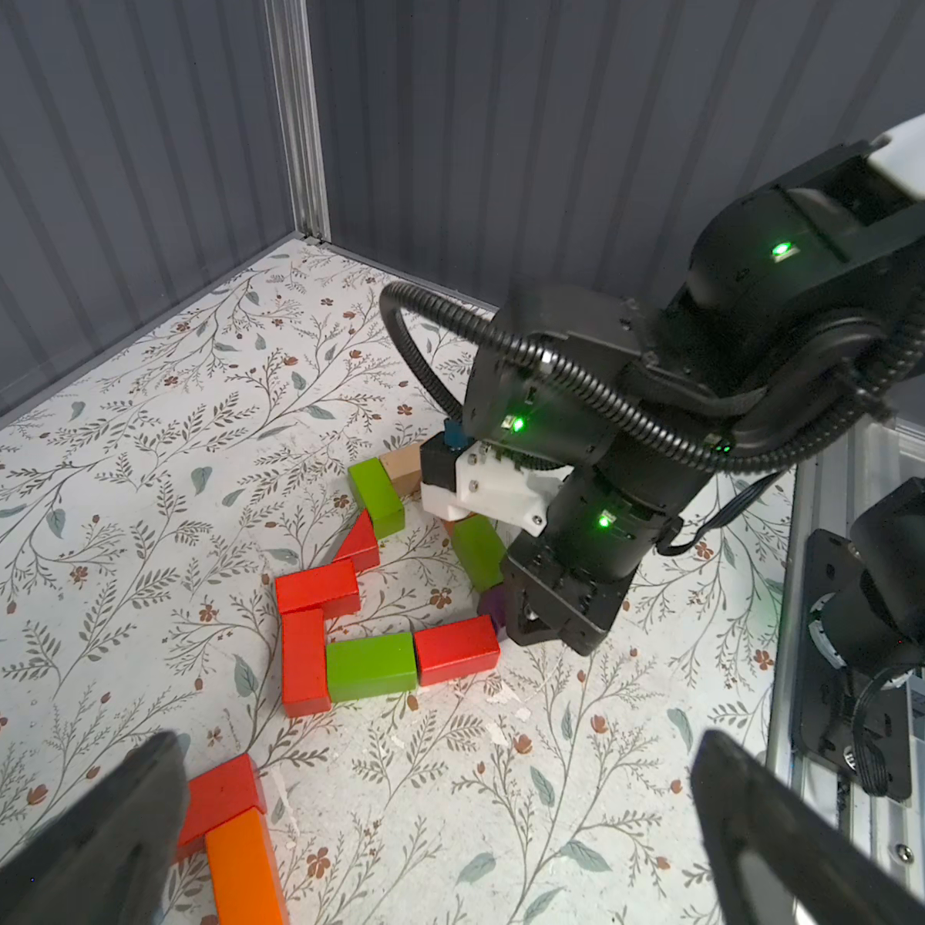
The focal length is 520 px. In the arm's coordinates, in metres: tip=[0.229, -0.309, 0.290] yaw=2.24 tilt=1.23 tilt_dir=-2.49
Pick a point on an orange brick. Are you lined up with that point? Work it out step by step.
Orange brick: at (250, 872)
Where the gripper would land, going straight down: (415, 912)
Gap right in the image ≈ -0.089 m
Gap up in the image ≈ 0.013 m
Image right, in the arm's axes = (cos(yaw), sin(yaw)) = (cos(2.24), sin(2.24)) = (-0.620, 0.784)
Image up, in the arm's axes = (-sin(yaw), cos(yaw)) = (-0.784, -0.620)
Move = gap right * image right + gap up * image up = -0.089 * (-0.620, 0.784) + 0.013 * (-0.784, -0.620) = (0.045, -0.078) m
New position = tip + move = (0.229, -0.309) + (0.045, -0.078) = (0.274, -0.387) m
Length of the move = sqrt(0.045^2 + (-0.078)^2) = 0.090 m
Lined up (within 0.02 m)? 0.090 >= 0.02, so no
